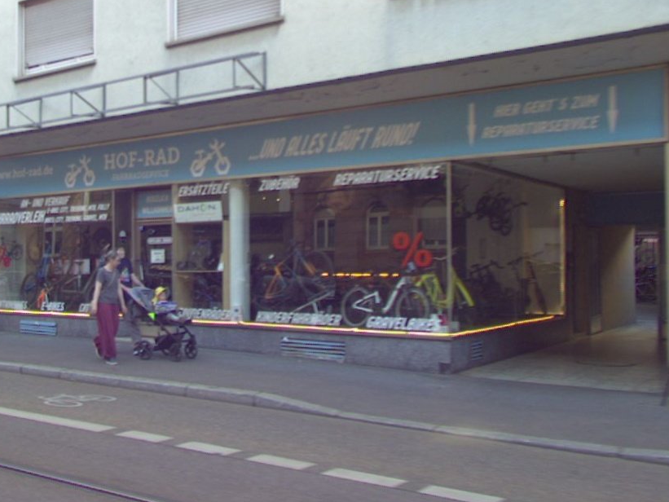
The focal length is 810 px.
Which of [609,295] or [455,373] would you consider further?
[609,295]

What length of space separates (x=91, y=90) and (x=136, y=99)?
3.60 feet

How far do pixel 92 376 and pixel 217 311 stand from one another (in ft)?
9.93

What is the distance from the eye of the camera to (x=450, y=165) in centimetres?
1151

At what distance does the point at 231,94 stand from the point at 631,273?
12.3 meters

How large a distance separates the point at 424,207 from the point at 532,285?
8.35ft

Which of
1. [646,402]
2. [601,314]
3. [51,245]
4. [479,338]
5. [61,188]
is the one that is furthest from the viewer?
[601,314]

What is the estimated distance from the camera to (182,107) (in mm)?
12019

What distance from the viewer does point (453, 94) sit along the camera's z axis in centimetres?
1116

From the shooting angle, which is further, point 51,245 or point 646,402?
point 51,245

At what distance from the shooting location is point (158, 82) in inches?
530

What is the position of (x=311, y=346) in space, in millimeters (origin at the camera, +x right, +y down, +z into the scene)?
(-364, 1356, 12086)

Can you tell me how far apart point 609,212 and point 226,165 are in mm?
8311

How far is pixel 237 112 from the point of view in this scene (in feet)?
40.0

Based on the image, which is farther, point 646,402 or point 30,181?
point 30,181

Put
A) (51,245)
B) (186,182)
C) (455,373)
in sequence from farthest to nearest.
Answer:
(51,245) > (186,182) > (455,373)

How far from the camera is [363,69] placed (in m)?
11.7

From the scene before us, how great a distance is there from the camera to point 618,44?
9561 millimetres

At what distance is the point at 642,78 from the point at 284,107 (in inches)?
177

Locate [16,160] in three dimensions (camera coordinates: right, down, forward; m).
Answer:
(-6.26, -1.77, 15.26)

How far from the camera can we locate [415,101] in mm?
11375

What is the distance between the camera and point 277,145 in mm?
12385

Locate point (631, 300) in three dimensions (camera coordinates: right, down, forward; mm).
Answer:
(6714, 1126, 21194)
